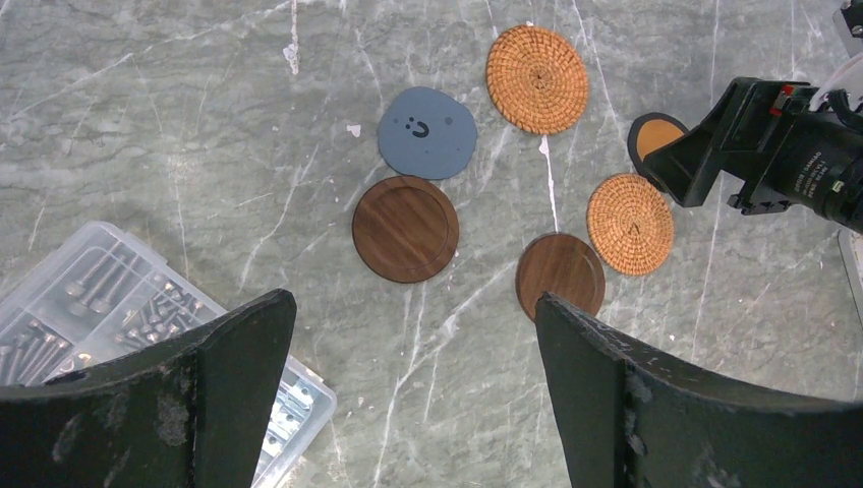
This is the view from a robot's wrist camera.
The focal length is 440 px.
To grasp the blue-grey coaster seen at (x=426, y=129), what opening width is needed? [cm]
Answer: 8.4 centimeters
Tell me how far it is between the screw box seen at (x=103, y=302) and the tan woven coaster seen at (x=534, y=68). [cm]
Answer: 40.4 centimeters
